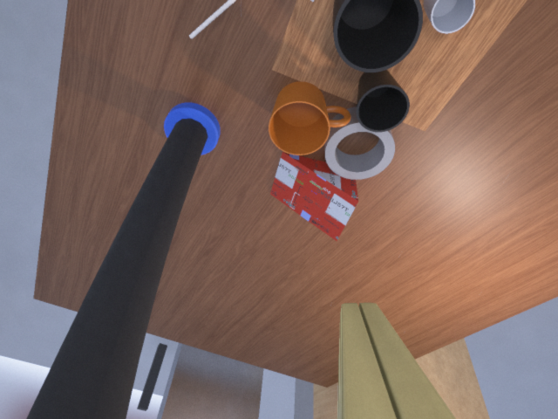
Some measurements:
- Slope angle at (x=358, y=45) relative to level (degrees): 87
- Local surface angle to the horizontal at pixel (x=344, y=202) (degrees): 33
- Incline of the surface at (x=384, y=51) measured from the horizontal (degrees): 88
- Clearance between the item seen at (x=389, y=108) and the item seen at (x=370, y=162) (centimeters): 0.9
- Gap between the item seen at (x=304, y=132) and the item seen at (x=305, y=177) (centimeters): 5.4
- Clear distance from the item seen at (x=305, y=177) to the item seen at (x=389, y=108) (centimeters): 12.3
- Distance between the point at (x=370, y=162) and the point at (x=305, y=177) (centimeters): 11.2
